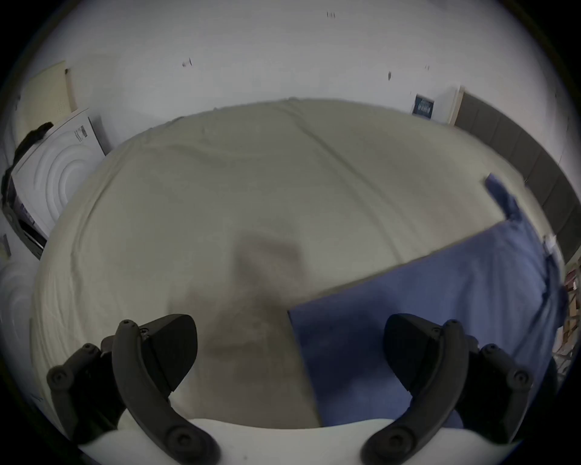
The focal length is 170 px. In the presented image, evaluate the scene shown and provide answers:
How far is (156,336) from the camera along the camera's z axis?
0.139ft

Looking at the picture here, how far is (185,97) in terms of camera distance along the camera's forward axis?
0.527 m

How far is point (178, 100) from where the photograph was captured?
0.524m

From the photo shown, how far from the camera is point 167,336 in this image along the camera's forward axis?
47 millimetres

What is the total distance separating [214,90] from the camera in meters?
0.537
